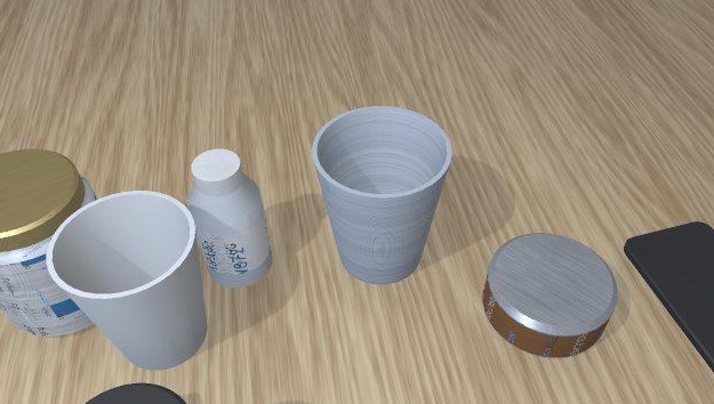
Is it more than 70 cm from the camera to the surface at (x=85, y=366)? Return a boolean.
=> false
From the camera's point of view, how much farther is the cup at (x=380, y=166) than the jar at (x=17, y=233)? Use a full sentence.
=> Depth-wise, the cup at (x=380, y=166) exceeds the jar at (x=17, y=233) by 9.9 cm.
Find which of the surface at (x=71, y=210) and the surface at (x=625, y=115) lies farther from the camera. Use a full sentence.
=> In this photo, of the surface at (x=71, y=210) and the surface at (x=625, y=115), the more distant one is the surface at (x=625, y=115).
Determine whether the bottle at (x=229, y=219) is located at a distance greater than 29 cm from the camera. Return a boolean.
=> true
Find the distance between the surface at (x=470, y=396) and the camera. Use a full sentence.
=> From the viewpoint of this photo, the surface at (x=470, y=396) is 37.8 cm away.
